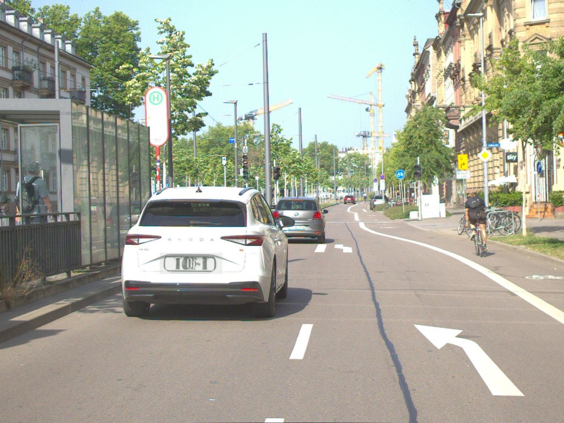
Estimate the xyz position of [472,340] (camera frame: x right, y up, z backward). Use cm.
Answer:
(202, -136, -1284)

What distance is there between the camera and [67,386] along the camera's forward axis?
31.5 ft

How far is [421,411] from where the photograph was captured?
8.41 meters

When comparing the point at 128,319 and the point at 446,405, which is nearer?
the point at 446,405

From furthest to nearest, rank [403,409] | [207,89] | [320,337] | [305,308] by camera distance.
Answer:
[207,89]
[305,308]
[320,337]
[403,409]

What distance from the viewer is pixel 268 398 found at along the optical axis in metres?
9.10

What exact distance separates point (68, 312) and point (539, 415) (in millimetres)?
7602

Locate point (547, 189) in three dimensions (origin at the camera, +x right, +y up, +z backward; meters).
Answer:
(13.96, 1.14, -63.37)

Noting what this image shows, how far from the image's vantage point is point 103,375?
33.0ft

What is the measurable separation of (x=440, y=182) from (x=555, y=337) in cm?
6589

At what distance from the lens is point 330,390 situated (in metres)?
9.34

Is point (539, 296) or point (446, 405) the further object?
point (539, 296)

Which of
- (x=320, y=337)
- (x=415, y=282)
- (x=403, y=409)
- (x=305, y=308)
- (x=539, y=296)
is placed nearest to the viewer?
(x=403, y=409)

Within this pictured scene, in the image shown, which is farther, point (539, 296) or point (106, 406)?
point (539, 296)

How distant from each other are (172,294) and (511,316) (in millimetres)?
4665

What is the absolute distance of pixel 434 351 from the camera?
38.0 feet

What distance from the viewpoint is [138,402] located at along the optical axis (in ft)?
28.9

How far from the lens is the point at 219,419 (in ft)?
26.9

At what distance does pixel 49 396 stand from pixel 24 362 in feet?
6.54

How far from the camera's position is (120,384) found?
31.8 feet

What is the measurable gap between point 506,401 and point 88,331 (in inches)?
228

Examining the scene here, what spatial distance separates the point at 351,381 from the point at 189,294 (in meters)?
3.66

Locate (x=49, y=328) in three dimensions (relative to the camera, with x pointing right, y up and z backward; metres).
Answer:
(-2.63, -1.30, -13.65)
